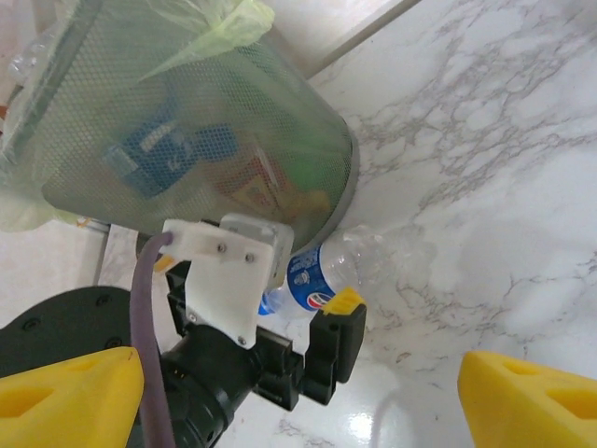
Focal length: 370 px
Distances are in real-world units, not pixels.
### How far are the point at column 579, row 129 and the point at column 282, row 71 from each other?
Somewhere around 23.9 cm.

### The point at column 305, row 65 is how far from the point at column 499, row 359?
approx 52.9 cm

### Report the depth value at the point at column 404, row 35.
Looks like 43.1 cm.

